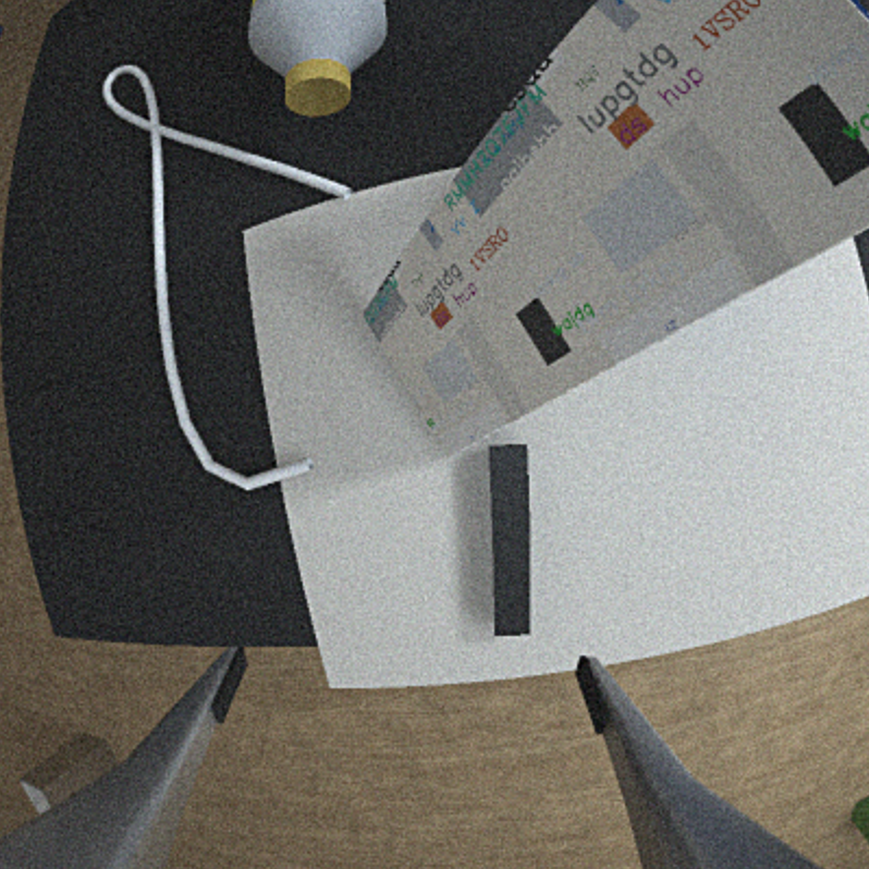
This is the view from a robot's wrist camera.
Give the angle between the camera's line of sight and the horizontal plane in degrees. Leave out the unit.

82

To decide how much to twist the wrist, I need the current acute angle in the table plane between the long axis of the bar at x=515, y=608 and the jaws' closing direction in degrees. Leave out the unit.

85

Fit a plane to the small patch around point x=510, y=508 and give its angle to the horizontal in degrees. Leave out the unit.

0

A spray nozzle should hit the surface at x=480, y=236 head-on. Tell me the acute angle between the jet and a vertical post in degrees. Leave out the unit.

49

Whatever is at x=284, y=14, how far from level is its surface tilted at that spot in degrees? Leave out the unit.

37

